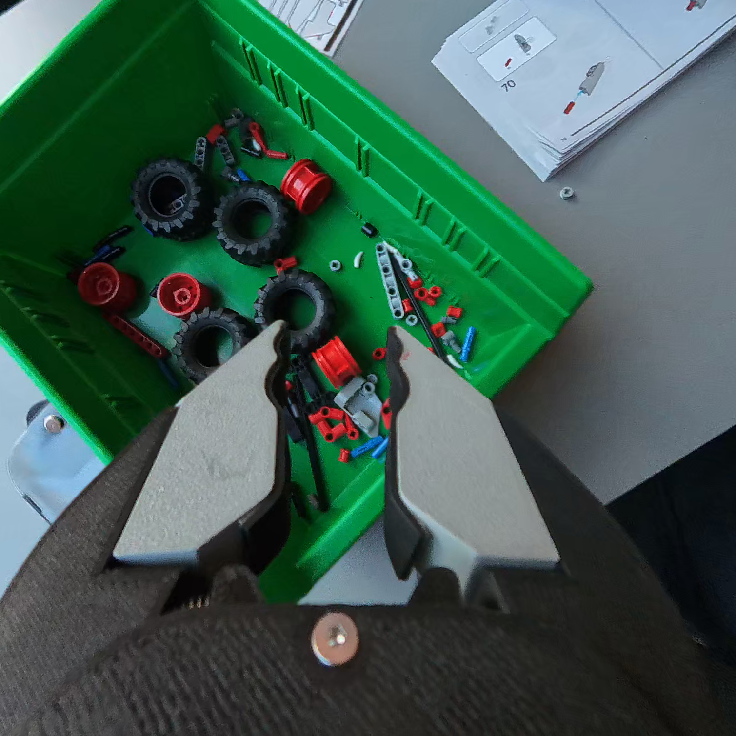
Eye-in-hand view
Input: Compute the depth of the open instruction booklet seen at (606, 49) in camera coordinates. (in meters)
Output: 0.293 meters
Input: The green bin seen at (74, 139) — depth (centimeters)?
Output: 22.3 centimeters
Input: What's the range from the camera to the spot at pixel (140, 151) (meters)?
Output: 0.259 meters
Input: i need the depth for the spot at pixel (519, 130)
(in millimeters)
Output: 289 millimeters
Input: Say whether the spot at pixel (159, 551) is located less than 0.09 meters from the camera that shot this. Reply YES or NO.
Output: YES
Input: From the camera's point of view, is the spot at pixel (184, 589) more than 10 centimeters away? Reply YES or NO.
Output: NO
